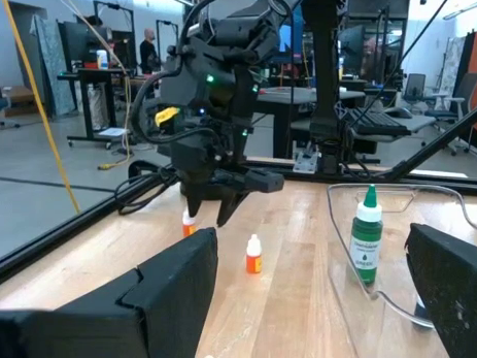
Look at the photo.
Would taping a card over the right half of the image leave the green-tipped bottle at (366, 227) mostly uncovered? No.
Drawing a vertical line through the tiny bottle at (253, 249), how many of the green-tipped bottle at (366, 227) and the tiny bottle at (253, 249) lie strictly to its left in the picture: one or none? None.
